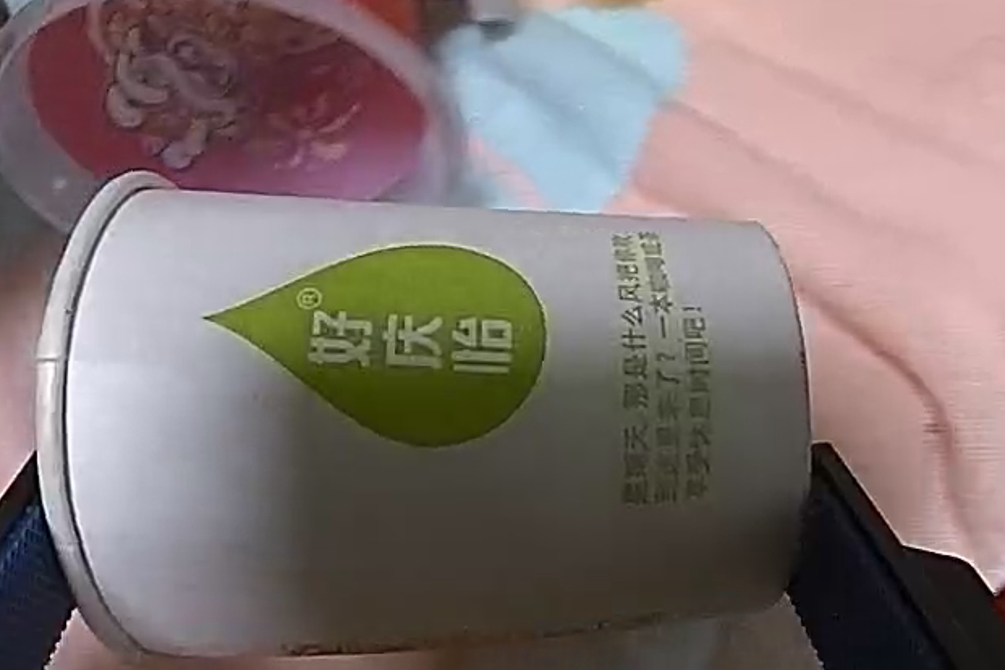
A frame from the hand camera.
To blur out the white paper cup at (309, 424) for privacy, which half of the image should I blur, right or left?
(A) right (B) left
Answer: (B)
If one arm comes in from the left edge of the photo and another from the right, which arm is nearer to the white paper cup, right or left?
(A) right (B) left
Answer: (B)
